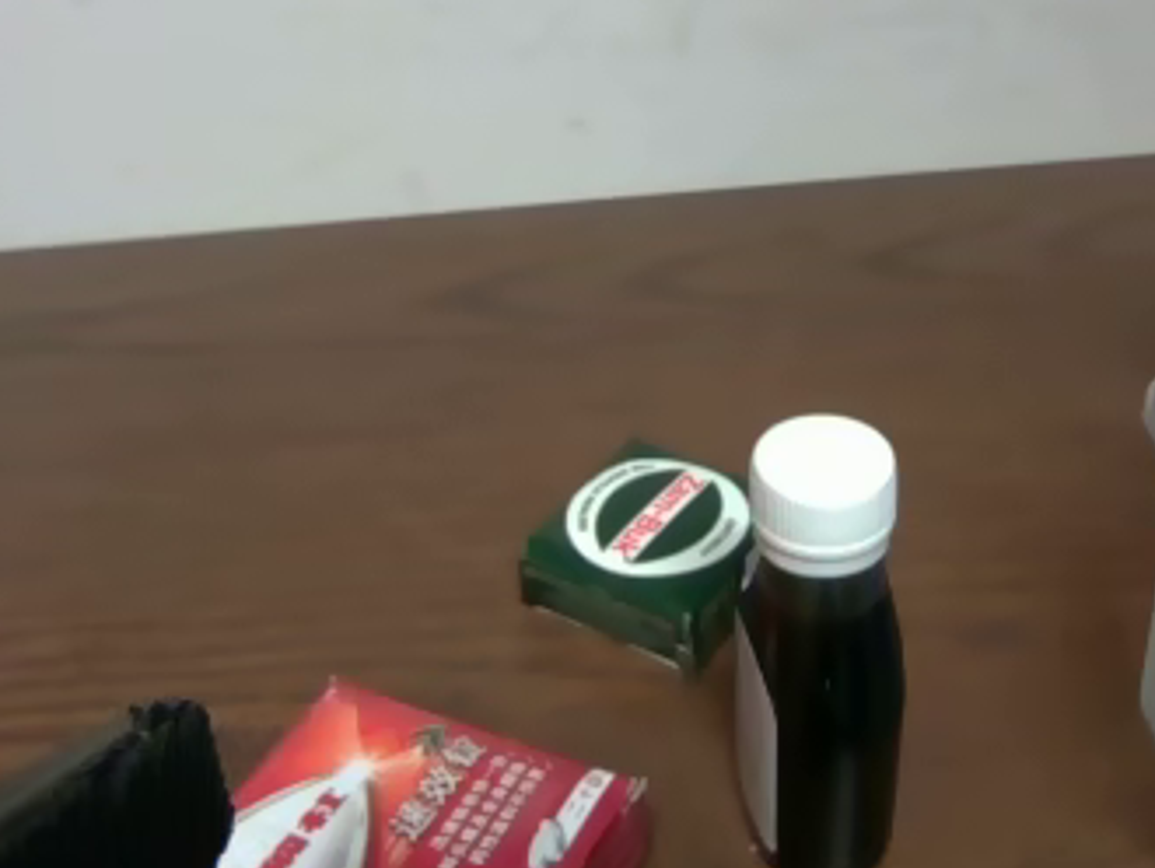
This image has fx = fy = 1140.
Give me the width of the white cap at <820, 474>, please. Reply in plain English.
The physical width of the white cap at <820, 474> comes out to 1.1 in.

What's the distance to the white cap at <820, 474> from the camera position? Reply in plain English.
The z-distance from the camera to the white cap at <820, 474> is 8.9 in.

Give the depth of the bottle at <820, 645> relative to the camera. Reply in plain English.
Relative to the camera, the bottle at <820, 645> sits at a depth of 9.3 in.

